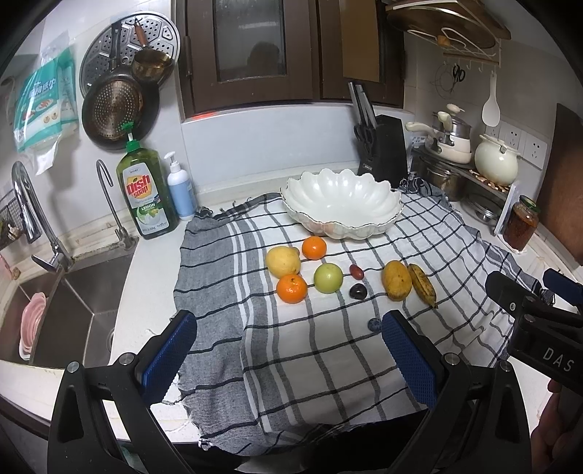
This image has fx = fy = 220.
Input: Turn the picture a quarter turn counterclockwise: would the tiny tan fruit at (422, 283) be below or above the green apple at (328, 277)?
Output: above
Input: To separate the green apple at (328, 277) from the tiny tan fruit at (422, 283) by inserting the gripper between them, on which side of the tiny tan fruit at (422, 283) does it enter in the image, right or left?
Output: left
